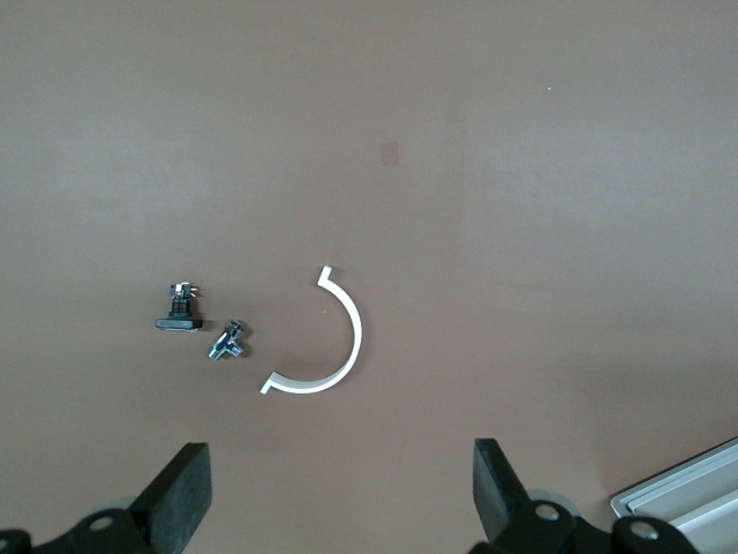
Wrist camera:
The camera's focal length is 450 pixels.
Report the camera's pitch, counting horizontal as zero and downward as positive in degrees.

83°

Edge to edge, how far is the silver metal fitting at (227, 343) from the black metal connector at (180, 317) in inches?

1 inch

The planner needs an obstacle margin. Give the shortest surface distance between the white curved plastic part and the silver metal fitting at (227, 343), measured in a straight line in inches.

2 inches

